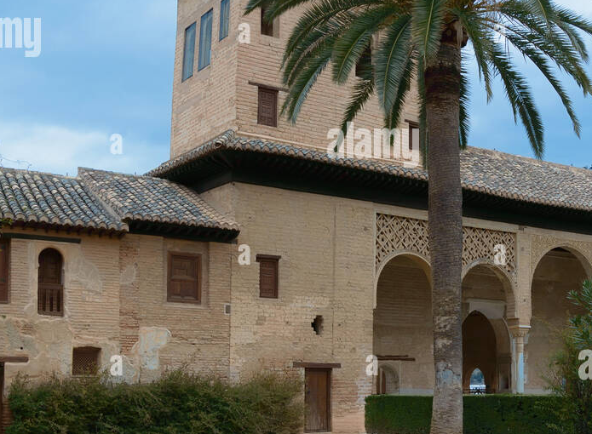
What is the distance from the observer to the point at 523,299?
2493 centimetres

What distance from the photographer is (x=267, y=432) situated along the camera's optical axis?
19853 mm

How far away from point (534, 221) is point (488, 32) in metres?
10.9

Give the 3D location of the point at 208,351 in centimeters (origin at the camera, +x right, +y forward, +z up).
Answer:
(-194, 2047, -300)

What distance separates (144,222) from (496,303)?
45.8 feet

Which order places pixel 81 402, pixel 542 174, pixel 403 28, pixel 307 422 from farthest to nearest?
pixel 542 174 > pixel 307 422 > pixel 81 402 > pixel 403 28

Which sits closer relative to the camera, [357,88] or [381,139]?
[357,88]

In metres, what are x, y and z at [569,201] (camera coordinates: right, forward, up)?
(8.08, 26.11, 0.46)

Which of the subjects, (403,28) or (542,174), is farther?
(542,174)

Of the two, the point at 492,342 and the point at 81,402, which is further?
the point at 492,342

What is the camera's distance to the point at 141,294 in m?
19.9

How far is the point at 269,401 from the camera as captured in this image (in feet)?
65.1

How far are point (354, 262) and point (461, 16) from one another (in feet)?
29.4

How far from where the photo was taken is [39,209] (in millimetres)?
18832

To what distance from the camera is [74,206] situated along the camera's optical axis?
1962 cm

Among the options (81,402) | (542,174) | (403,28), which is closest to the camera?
(403,28)

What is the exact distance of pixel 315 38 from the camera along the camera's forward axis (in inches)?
656

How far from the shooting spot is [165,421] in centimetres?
1834

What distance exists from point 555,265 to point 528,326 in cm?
697

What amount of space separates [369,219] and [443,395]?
807cm

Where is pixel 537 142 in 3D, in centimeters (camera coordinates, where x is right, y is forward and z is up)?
(463, 1691, 143)

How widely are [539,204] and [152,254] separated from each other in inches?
440

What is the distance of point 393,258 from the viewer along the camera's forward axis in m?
26.3
